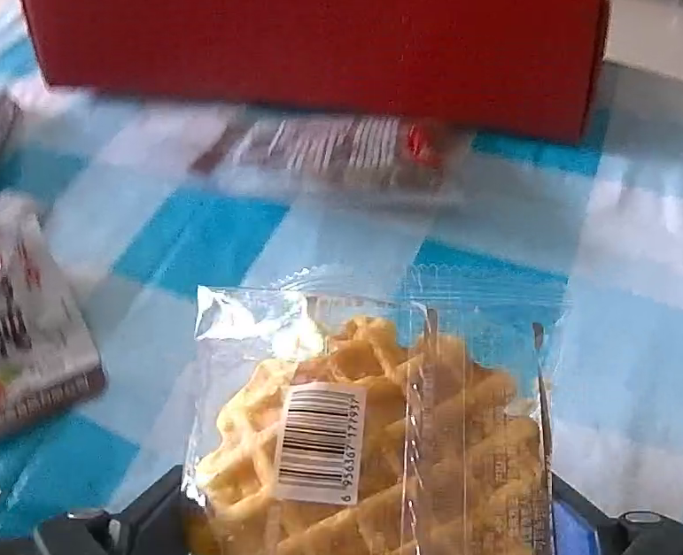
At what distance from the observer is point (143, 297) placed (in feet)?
0.79

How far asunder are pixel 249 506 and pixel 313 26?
21.6 cm

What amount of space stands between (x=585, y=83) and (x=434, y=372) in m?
0.17

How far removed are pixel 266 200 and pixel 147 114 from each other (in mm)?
100

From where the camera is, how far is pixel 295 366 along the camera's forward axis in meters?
0.13

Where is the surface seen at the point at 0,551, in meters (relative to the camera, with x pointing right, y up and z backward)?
(-0.050, -0.039, -0.081)

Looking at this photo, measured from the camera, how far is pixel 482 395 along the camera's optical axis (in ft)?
0.42

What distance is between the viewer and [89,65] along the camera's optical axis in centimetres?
31.7

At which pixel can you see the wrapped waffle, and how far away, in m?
(372,474), 0.118 m

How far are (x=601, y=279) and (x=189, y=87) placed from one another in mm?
211

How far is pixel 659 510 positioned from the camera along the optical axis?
17.0 centimetres

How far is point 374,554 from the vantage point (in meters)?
0.11

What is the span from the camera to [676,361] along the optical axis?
7.85 inches

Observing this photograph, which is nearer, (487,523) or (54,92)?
(487,523)

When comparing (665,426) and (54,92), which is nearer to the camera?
(665,426)

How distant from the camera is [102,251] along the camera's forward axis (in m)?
0.26

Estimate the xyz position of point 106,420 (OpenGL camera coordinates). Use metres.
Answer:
(-0.080, -0.047, -0.210)
